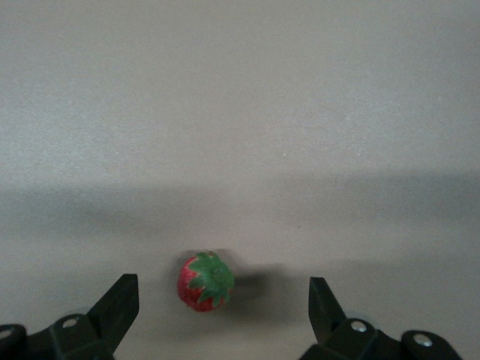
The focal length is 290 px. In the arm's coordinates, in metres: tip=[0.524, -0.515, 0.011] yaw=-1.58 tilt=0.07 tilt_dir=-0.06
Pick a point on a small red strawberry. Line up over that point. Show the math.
Small red strawberry: pixel (205, 283)
Where the gripper would land: (224, 293)
Offset right in the image ≈ -0.008 m
Offset up in the image ≈ 0.010 m
Image right, in the arm's axes = (cos(yaw), sin(yaw)) = (cos(-1.58), sin(-1.58)) = (-0.009, -1.000)
Image up, in the arm's axes = (-sin(yaw), cos(yaw)) = (1.000, -0.009)
Move = offset right × image right + offset up × image up = -0.008 × (-0.009, -1.000) + 0.010 × (1.000, -0.009) = (0.010, 0.008) m
New position = tip + move = (0.524, -0.515) + (0.010, 0.008) = (0.534, -0.507) m
Distance to move = √(0.010² + 0.008²) = 0.013 m
Lined up already (within 0.02 m)? 0.013 < 0.02, so yes
